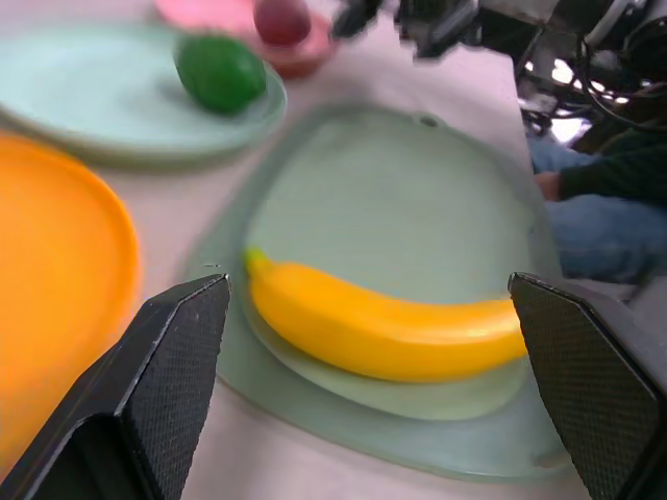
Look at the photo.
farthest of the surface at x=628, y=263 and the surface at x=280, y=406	the surface at x=628, y=263
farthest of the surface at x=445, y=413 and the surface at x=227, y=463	the surface at x=445, y=413
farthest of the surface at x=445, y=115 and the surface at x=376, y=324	the surface at x=445, y=115
